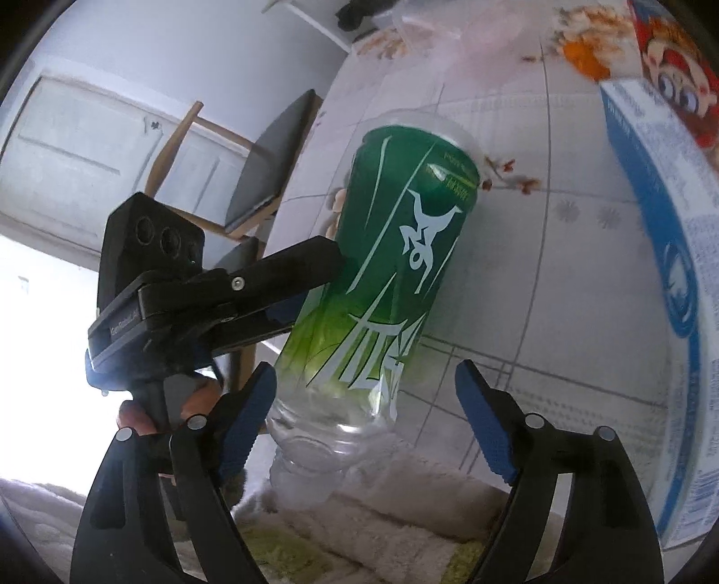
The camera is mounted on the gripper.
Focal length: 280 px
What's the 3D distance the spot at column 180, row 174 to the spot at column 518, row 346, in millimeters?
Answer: approximately 1666 mm
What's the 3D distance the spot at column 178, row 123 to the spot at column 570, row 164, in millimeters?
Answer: approximately 1666 mm
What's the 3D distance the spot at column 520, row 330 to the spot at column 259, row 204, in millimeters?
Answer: approximately 559 mm
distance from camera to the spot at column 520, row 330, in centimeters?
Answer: approximately 9.6 cm
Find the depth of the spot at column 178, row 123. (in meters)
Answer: approximately 1.004 m
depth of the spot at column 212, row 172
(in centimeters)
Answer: approximately 128.0 cm
